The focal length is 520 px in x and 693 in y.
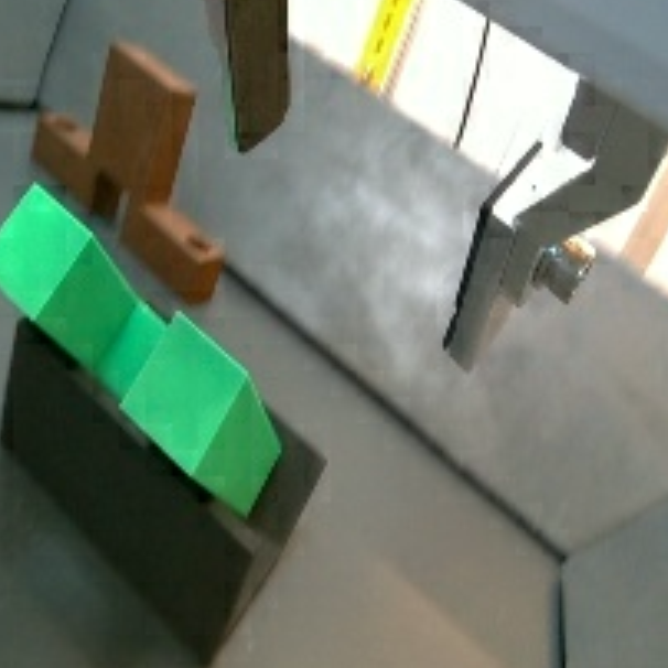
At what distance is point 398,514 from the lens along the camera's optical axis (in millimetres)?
324

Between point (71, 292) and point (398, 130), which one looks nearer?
point (71, 292)

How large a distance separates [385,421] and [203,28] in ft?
1.161

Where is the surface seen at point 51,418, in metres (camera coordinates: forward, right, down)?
(0.206, -0.115, 0.026)

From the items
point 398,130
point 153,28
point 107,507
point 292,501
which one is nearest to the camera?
point 107,507

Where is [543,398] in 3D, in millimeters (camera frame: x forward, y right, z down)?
(408, 164, 38)

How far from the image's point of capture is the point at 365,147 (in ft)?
1.566

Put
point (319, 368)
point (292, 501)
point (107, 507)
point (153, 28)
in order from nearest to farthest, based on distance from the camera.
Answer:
1. point (107, 507)
2. point (292, 501)
3. point (319, 368)
4. point (153, 28)

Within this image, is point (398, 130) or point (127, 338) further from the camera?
point (398, 130)

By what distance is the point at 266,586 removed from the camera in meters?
0.239

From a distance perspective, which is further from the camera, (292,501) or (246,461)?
(292,501)

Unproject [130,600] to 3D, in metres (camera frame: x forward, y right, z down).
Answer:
(0.203, -0.081, 0.079)

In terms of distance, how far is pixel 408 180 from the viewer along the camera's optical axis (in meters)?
0.468

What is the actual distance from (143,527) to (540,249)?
0.537ft

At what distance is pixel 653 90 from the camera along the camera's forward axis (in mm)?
64

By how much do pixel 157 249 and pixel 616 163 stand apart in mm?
340

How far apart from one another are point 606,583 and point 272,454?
0.230 metres

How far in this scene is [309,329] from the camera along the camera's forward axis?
1.386 ft

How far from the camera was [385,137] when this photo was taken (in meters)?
0.482

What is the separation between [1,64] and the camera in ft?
1.480

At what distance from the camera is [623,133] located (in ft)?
0.281

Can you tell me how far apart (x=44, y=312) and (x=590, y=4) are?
6.83 inches

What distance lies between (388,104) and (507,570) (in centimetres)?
32.7
